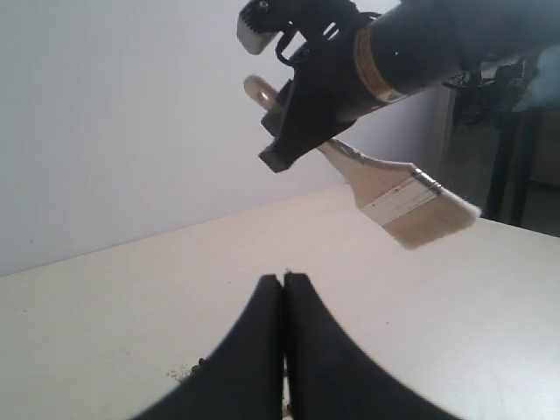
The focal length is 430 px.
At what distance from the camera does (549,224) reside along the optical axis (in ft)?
4.17

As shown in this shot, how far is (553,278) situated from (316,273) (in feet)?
1.12

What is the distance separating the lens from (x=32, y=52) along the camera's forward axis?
1.921 ft

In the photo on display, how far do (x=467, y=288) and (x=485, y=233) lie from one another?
0.24m

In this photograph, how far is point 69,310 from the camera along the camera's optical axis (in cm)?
54.9

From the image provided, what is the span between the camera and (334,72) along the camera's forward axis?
26.7 centimetres

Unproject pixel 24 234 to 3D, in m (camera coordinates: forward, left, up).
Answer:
(0.640, 0.374, -0.064)

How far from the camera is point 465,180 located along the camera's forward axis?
4.584 ft

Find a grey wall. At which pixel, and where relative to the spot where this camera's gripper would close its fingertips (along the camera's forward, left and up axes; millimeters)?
(115,115), offset (558, 258, 150)

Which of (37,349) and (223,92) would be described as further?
(223,92)

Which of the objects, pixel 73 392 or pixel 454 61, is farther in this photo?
pixel 73 392

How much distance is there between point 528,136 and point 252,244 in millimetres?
860

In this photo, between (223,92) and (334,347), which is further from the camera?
(223,92)

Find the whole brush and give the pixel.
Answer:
(411, 199)

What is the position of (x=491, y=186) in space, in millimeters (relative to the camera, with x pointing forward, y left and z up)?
(1267, -620, 11)

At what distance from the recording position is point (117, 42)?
0.65 metres

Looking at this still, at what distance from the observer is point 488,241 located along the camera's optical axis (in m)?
0.76

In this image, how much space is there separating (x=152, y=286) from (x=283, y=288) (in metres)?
0.54

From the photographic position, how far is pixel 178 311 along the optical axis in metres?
0.54
